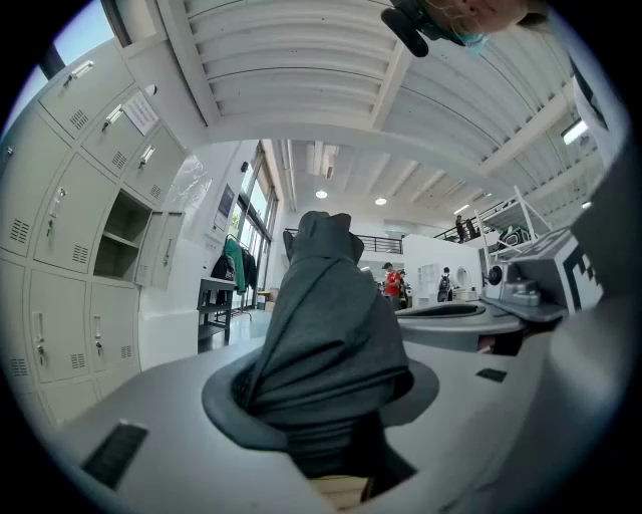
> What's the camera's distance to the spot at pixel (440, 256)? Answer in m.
4.292 m.
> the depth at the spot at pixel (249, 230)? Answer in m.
3.395 m.
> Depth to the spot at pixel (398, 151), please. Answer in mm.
1408 mm.
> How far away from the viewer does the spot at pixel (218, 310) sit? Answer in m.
1.423 m.
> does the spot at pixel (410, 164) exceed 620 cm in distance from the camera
No.
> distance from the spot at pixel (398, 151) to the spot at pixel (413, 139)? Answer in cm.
23.3 cm.
